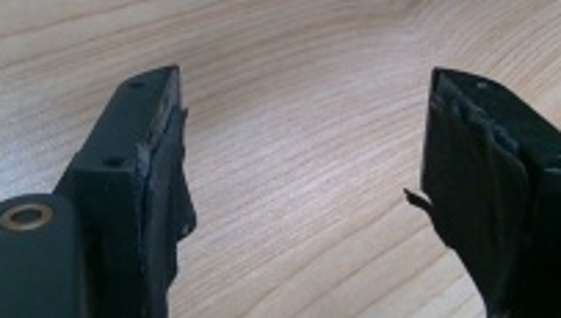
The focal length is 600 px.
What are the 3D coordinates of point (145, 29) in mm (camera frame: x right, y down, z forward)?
(-38, -37, 165)

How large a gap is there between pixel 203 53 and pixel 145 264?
3.96 inches

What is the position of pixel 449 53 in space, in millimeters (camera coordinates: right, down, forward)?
(56, -35, 202)

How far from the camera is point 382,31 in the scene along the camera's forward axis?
195mm

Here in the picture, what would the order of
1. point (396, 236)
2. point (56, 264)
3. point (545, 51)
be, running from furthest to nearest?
point (545, 51)
point (396, 236)
point (56, 264)

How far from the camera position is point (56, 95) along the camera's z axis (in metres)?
0.151

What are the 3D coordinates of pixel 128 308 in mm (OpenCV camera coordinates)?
(-20, 20, 80)

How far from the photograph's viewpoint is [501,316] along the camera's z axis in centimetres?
8.3

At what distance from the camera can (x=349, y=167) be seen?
175 millimetres

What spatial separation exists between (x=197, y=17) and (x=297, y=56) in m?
0.032

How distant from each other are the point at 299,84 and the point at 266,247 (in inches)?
1.96

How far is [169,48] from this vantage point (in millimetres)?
166

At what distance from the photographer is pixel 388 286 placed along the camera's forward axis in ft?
0.552

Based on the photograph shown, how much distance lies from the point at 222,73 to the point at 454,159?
9.0cm

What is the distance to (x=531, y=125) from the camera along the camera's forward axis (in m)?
0.083

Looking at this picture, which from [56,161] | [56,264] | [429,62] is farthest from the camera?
[429,62]

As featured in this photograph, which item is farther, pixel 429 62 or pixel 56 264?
pixel 429 62

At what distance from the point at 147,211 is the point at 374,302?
10.0 cm

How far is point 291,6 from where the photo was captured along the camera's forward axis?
18.5 centimetres

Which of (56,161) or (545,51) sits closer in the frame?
(56,161)

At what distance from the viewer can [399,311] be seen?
0.548 ft

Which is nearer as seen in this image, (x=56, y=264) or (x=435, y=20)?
(x=56, y=264)

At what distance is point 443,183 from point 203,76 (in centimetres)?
8.8
